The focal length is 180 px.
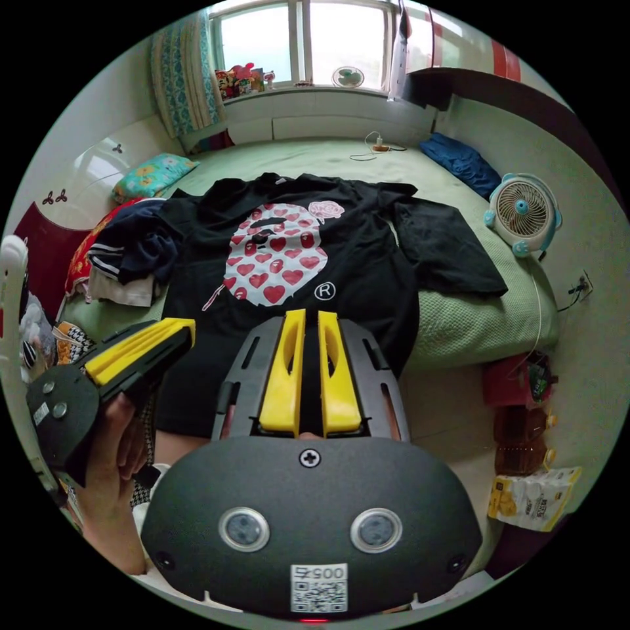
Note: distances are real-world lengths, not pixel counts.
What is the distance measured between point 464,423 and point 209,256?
1.20 m

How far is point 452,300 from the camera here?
12.70 inches

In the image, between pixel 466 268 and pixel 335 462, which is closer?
pixel 335 462

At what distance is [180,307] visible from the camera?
13.42 inches

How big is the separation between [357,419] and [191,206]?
70.9cm

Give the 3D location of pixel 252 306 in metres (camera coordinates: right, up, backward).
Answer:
(-0.119, 0.021, -0.327)

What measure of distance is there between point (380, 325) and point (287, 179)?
54.3cm

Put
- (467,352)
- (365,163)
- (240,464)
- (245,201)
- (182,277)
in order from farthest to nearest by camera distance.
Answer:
(365,163), (245,201), (182,277), (467,352), (240,464)

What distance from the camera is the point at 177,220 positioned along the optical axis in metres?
0.41

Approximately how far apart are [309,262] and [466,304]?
0.36 metres

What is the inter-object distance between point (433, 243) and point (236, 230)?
1.633ft

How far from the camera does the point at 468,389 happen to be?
2.245ft

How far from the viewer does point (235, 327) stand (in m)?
0.32

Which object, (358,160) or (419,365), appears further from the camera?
(358,160)

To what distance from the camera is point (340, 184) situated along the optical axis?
0.50 metres

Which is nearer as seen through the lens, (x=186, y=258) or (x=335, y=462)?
(x=335, y=462)

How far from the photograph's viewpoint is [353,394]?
69mm

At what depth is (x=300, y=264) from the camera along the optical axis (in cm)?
36.5

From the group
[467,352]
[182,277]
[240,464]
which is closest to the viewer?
[240,464]

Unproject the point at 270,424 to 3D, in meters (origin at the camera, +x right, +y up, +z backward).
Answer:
(-0.017, -0.039, -0.058)

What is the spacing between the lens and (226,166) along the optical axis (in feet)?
2.48

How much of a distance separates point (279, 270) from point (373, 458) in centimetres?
35.9

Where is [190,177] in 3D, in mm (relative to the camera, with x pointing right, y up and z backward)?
(-772, 853, -756)
